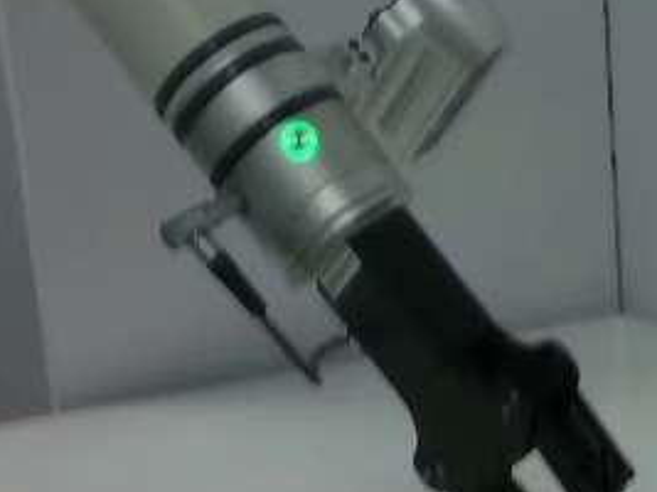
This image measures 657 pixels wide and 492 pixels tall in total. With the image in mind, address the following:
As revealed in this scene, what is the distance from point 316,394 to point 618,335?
223mm

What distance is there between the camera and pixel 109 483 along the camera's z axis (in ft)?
2.73

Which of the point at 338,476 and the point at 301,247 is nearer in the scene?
the point at 301,247

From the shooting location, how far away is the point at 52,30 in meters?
0.94

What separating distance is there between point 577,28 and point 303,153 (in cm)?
59.6

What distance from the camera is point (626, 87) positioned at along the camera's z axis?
1.04 metres

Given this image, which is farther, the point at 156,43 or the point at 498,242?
the point at 498,242

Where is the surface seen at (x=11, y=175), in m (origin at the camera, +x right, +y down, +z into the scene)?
(-0.283, -0.063, 1.360)

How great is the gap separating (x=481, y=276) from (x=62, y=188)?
297mm

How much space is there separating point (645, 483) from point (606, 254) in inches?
13.71

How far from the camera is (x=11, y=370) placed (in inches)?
54.98

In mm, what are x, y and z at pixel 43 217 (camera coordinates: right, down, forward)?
(-180, -18, 960)

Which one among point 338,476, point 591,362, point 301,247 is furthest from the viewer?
point 591,362

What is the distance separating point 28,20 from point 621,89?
16.04 inches

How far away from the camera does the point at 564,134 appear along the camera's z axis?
3.462 feet

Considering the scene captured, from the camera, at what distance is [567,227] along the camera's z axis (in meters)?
1.07

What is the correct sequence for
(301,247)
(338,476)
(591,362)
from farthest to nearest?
(591,362) > (338,476) > (301,247)

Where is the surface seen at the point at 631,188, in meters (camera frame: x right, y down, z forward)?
(0.216, -0.041, 1.052)

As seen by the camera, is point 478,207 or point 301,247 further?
point 478,207

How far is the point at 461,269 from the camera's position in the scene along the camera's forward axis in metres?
1.05

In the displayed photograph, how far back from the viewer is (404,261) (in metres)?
0.49

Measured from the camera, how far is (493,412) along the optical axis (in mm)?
483

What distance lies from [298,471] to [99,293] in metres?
0.22
